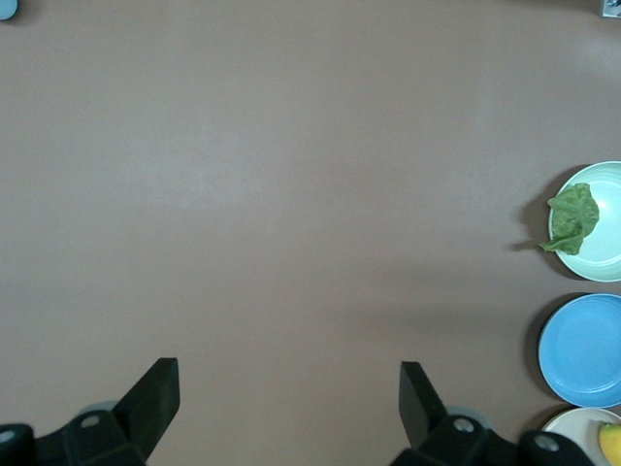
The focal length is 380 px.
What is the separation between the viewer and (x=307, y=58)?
613 millimetres

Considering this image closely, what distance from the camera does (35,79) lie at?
0.614 m

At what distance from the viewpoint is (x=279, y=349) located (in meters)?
0.647

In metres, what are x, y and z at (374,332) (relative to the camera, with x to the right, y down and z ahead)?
(0.104, 0.164, 0.645)

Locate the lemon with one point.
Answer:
(611, 442)

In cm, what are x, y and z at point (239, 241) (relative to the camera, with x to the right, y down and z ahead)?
(-12.5, 0.7, 63.4)

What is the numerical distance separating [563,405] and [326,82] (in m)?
0.693

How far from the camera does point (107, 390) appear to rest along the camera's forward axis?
65.2cm

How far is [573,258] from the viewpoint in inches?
24.63

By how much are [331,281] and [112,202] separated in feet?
1.287

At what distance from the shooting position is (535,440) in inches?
3.83

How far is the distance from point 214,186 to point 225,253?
11.3 centimetres

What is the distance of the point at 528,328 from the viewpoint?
25.42 inches

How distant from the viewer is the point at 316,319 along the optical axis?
644 mm

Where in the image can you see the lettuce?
[574,218]

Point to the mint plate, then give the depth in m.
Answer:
(606, 252), 0.631 m

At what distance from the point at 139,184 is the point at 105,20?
0.887ft
